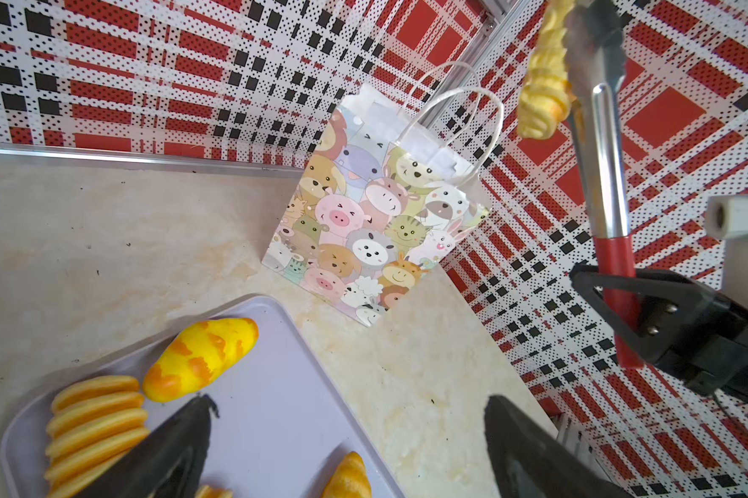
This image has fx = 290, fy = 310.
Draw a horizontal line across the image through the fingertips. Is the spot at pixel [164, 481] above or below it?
below
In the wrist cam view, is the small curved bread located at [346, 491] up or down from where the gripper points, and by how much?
10.0 inches down
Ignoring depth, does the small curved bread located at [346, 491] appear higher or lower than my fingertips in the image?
lower
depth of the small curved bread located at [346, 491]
11.6 inches
